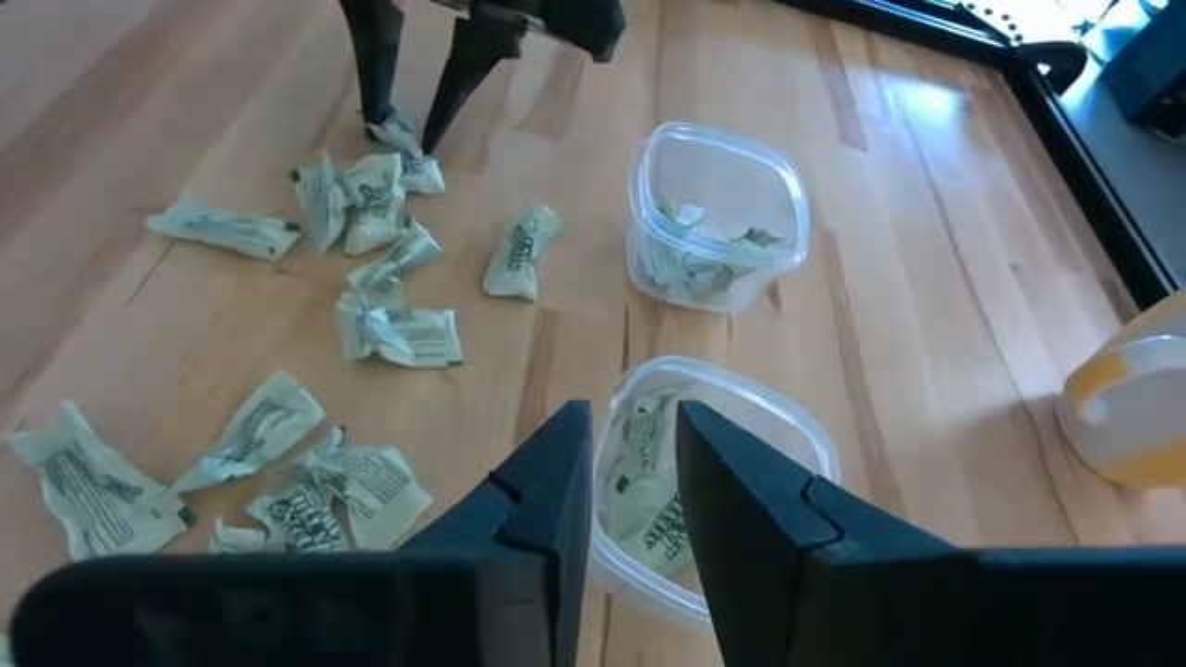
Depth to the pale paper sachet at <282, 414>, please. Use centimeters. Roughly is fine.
22cm
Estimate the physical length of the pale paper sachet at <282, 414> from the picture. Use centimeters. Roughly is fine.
5cm
